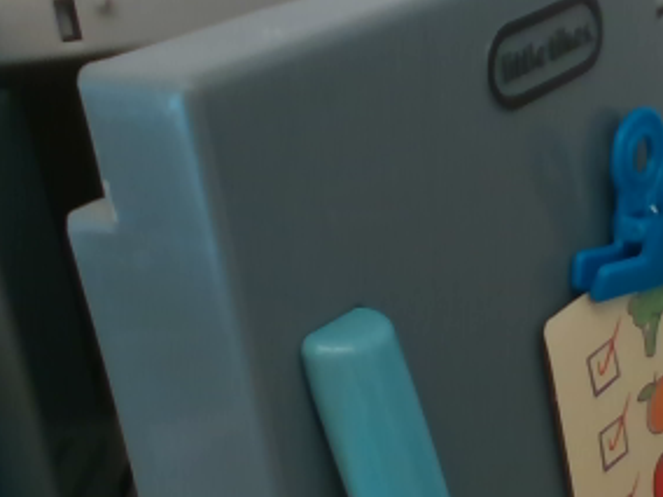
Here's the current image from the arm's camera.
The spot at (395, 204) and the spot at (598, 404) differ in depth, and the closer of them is the spot at (395, 204).
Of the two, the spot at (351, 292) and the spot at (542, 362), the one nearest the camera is the spot at (351, 292).
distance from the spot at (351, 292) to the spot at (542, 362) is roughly 6.6 cm
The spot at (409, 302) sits 27.0 cm from the camera.
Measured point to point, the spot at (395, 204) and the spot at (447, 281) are 2.2 cm apart.
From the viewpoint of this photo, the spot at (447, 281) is 27.9 cm away.
